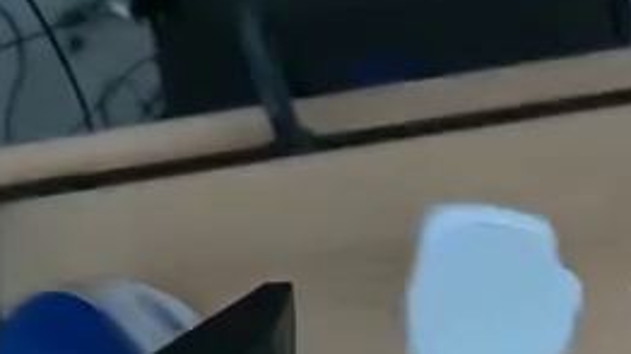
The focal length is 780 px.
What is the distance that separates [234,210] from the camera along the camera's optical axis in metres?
0.271

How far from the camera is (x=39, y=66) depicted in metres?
1.345

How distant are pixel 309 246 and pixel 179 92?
56.4cm

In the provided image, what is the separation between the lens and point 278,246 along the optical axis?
0.879 ft

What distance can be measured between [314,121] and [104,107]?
3.185 ft

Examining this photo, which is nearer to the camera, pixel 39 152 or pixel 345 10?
pixel 39 152

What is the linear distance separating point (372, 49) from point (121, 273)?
534 millimetres

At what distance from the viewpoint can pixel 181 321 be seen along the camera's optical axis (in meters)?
0.244

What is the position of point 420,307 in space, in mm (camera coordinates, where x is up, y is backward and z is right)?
(-30, -178, 25)

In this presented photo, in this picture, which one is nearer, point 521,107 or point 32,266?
point 32,266

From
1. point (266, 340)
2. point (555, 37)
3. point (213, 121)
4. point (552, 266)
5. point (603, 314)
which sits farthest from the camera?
point (555, 37)

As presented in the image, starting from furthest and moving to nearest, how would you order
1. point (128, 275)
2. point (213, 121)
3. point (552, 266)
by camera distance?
point (213, 121), point (128, 275), point (552, 266)

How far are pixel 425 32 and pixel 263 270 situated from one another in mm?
539

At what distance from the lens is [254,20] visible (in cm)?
38.9

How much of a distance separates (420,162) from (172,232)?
0.289 ft

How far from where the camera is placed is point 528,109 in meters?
0.394

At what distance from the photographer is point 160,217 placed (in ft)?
0.903

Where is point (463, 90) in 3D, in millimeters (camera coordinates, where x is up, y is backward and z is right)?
(45, -402, 78)

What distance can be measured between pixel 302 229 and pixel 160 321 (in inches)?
2.37

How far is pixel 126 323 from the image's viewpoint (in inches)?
8.28

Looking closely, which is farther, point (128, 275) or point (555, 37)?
point (555, 37)

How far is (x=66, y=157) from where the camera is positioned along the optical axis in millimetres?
431

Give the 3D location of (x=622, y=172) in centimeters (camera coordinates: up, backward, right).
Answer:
(0.2, -25.1, 10.3)
